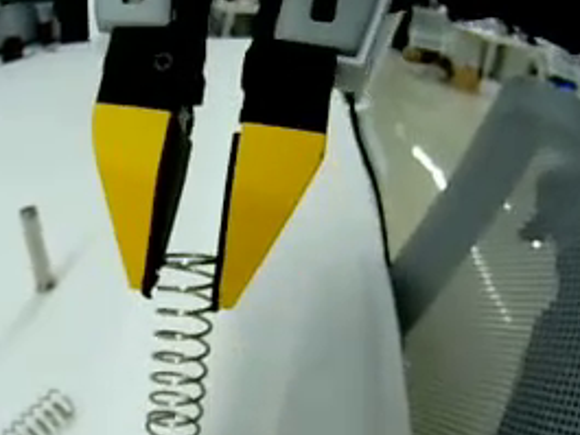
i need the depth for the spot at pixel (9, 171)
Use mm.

432 mm

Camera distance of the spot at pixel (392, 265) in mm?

341 mm

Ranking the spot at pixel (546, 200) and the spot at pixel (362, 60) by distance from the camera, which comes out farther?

the spot at pixel (546, 200)

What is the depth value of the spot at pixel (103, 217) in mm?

359 mm

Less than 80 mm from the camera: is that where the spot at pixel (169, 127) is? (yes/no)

no

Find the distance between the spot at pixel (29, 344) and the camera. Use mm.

222 mm

